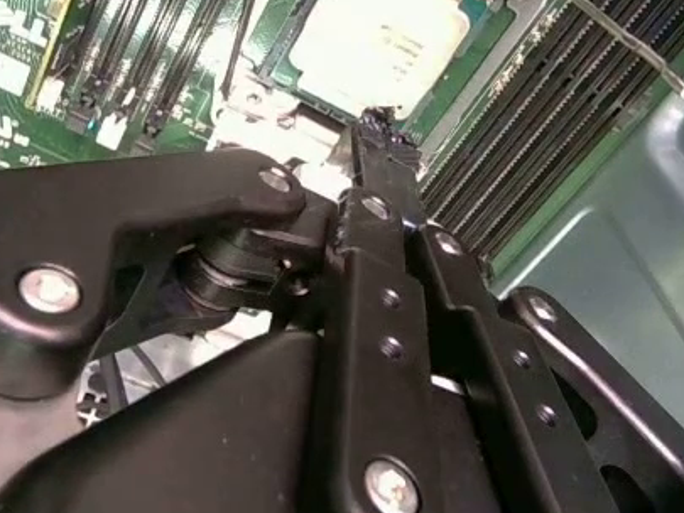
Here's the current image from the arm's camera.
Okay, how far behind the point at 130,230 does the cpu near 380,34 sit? 4 in
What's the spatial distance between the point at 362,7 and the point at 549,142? 3 in
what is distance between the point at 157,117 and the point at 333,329 6 in
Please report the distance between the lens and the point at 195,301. 4 in
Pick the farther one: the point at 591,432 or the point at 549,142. The point at 549,142
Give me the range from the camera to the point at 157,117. 8 in
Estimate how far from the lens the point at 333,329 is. 3 in
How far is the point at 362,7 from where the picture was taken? 7 in
